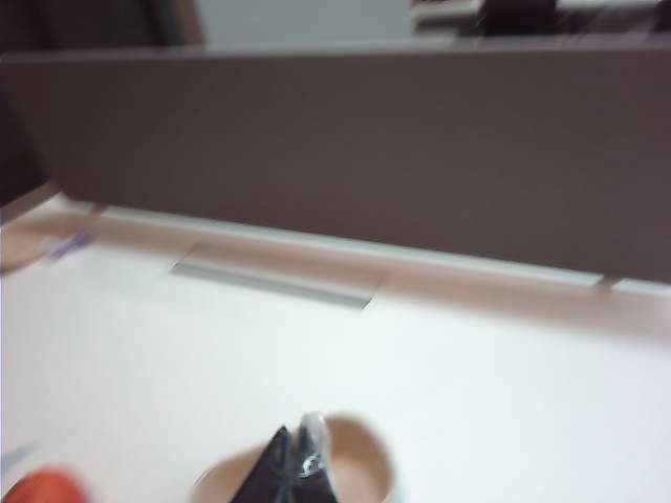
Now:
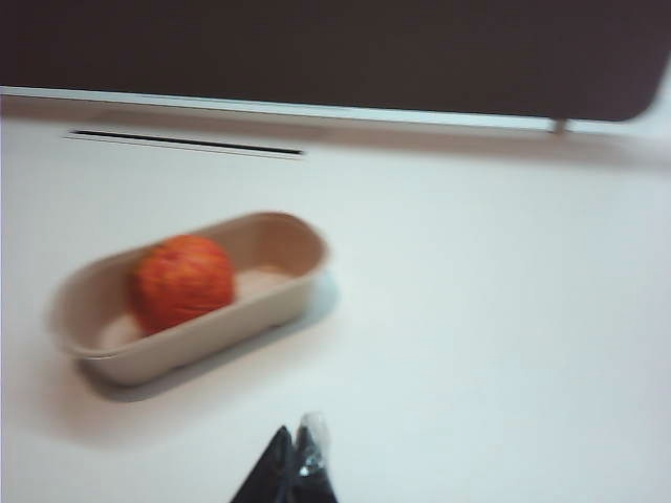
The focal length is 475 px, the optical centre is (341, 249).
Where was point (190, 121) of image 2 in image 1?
[270, 257]
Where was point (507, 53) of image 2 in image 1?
[554, 224]
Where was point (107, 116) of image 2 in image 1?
[201, 248]
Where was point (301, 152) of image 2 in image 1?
[363, 301]
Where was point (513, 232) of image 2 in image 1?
[551, 429]
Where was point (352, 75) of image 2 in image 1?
[411, 229]
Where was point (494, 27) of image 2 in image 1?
[540, 204]
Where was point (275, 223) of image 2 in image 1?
[343, 429]
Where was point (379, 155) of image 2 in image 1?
[434, 313]
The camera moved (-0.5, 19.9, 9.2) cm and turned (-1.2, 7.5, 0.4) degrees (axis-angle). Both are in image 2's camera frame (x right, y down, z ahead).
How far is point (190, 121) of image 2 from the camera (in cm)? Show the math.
Same point in image 1: (270, 257)
Lens distortion: small
Without the rotation = (270, 257) rotated by (1.2, -7.5, -0.4) degrees = (205, 248)
Parallax in y = 248 - 121 = 127 px
Pixels from centre = 248 - 249 = -1 px
Depth = (focal length * move down - pixels from centre * move ahead) / parallax = (475 * 19.9 - (-1) * 9.2) / 127 = (9452.5 - (-9.2)) / 127 = 9461.7 / 127 = 74.5 cm
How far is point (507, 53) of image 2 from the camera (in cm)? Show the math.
Same point in image 1: (554, 224)
Lens distortion: small
Without the rotation = (554, 224) rotated by (1.2, -7.5, -0.4) degrees = (483, 214)
Parallax in y = 214 - 53 = 161 px
Pixels from centre = 214 - 249 = -35 px
Depth = (focal length * move down - pixels from centre * move ahead) / parallax = (475 * 19.9 - (-35) * 9.2) / 161 = (9452.5 - (-322)) / 161 = 9774.5 / 161 = 60.7 cm
